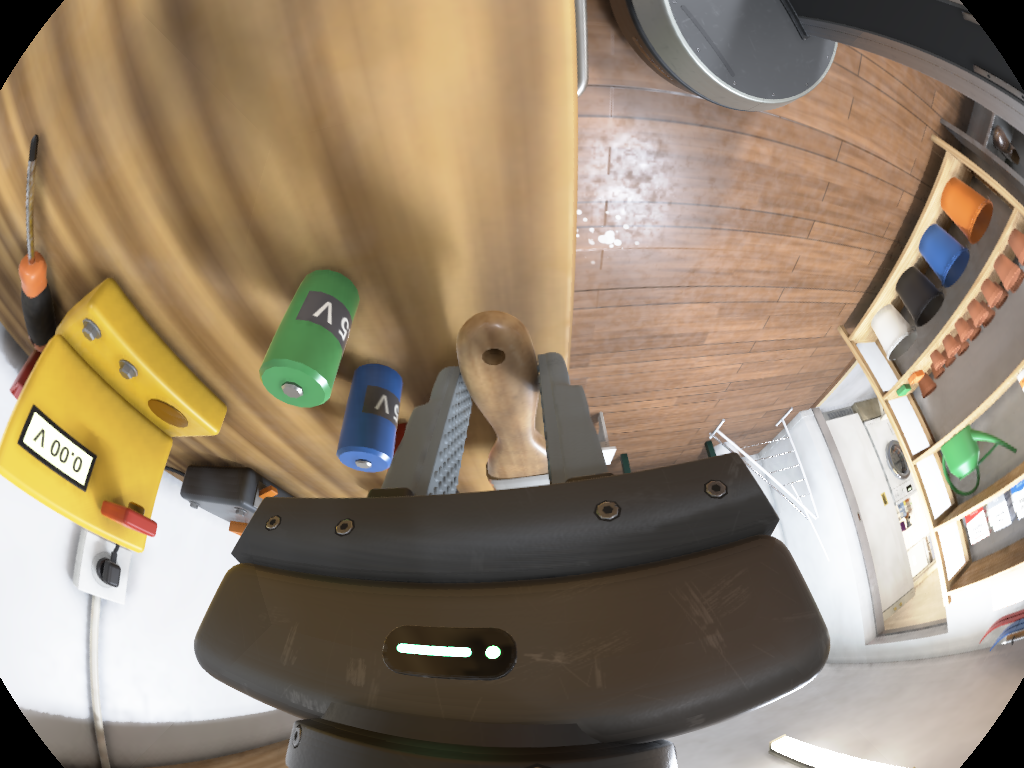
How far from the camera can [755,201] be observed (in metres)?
0.91

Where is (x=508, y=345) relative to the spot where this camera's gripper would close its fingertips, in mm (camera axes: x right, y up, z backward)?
(2, 12, 29)

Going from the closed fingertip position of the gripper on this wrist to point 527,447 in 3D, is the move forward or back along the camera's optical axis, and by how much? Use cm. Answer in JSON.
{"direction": "forward", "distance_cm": 3.7}

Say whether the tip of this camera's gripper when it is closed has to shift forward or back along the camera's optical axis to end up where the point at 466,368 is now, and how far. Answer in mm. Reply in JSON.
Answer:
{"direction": "back", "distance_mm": 19}

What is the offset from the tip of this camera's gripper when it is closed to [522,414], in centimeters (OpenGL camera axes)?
(0.8, -1.6, -0.8)

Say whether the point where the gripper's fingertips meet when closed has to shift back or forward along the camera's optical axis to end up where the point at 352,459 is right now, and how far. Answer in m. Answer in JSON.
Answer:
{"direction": "forward", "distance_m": 0.023}

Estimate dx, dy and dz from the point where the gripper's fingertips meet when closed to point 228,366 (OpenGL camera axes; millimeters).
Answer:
(-192, 10, -39)

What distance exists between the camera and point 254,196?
108 millimetres

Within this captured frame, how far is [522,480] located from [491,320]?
0.14 m

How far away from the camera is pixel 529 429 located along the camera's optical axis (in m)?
0.17

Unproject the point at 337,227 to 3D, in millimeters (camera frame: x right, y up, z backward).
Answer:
(-74, 66, -128)

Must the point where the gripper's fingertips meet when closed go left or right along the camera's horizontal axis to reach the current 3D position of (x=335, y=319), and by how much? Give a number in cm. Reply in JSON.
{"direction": "left", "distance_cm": 7.0}

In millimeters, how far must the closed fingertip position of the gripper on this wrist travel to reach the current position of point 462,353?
30

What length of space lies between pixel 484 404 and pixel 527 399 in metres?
0.02

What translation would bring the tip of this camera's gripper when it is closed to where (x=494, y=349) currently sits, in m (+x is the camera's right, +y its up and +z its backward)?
(-0.003, 0.011, 0.017)

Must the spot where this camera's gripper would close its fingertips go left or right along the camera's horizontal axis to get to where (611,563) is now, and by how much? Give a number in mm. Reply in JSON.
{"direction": "right", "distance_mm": 19}

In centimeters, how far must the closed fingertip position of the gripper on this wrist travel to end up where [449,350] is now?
5.7

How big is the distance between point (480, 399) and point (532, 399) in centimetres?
2.2

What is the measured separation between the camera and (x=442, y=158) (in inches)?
4.36

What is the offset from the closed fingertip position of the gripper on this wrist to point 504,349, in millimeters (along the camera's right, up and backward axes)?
(1, 10, 28)
